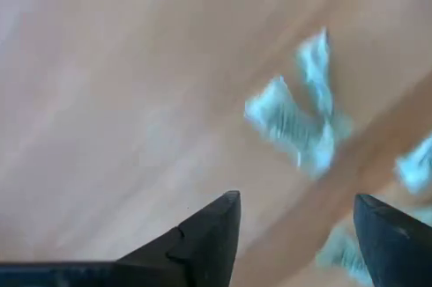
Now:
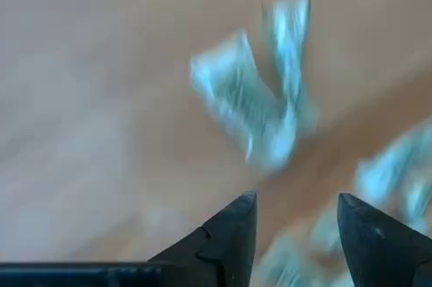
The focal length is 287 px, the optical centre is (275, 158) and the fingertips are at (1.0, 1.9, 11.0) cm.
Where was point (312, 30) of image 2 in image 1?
[337, 55]
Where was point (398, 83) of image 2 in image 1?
[423, 80]
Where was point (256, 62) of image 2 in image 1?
[293, 94]
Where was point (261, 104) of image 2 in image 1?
[302, 125]
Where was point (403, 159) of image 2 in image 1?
out of view
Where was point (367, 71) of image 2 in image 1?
[389, 77]
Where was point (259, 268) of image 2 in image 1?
[321, 254]
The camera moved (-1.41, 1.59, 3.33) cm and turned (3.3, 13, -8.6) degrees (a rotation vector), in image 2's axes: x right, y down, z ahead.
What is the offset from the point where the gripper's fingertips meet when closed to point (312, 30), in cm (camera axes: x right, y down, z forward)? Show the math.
Match in image 1: (337, 55)
Lens distortion: small
Without the rotation = (337, 55) rotated by (-3.3, -13, 8.6) degrees = (283, 81)
Disparity in y = 81 - 30 = 51 px
Pixels from centre = 81 - 158 = -77 px
Depth = (focal length × move down - pixels from centre × move ahead) / disparity = (287 × 1.59 - (-77) × 3.33) / 51 = (456.33 - (-256.41)) / 51 = 712.74 / 51 = 14.0 cm
Right of the camera = (x - centre x) × depth / focal length = (312 - 275) × 14.0 / 287 = 1.8 cm
Down from the camera = (y - centre y) × depth / focal length = (30 - 158) × 14.0 / 287 = -6.2 cm
Offset = (right, down, depth) - fingertips = (1.8, -6.2, 14.0) - (1.0, 1.9, 11.0) = (0.8, -8.1, 3.0) cm
Would closing now pinch that exact spot? no
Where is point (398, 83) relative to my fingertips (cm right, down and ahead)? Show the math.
Match in image 1: (423, 80)
Lens distortion: small
Without the rotation = (423, 80) rotated by (-3.3, -13, 8.6) degrees = (355, 119)
Disparity in x = 355 - 398 = -43 px
Pixels from centre = 355 - 275 = 80 px
Depth = (focal length × move right - pixels from centre × move ahead) / disparity = (287 × (-1.41) - 80 × 3.33) / (-43) = (-404.67 - 266.4) / (-43) = -671.07 / (-43) = 15.6 cm
Right of the camera = (x - centre x) × depth / focal length = (398 - 275) × 15.6 / 287 = 6.7 cm
Down from the camera = (y - centre y) × depth / focal length = (83 - 158) × 15.6 / 287 = -4.1 cm
Offset = (right, down, depth) - fingertips = (6.7, -4.1, 15.6) - (1.0, 1.9, 11.0) = (5.7, -6.0, 4.6) cm
Would closing now pinch that exact spot? no
